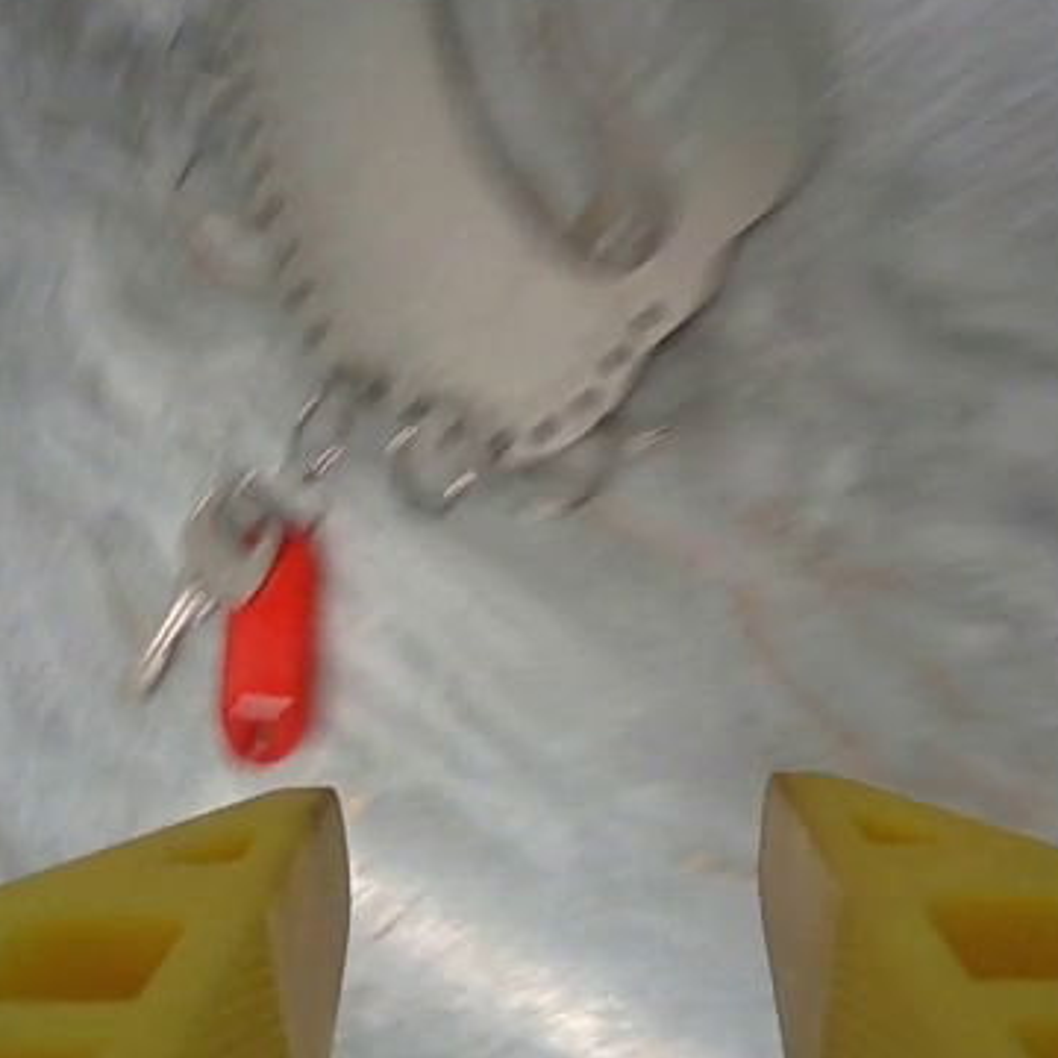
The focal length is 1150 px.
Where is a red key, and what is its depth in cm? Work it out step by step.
Pixel: (265, 683)
Endpoints: (262, 763), (276, 552)
Apparent size = sqrt((276 - 262)^2 + (763 - 552)^2) = 211 px
Real size: about 4.2 cm
Distance = focal length * real size / apparent size = 1150 * 4.2 / 211 = 22.9 cm
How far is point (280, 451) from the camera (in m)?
0.239
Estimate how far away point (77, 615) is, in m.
0.249
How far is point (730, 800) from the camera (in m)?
0.203
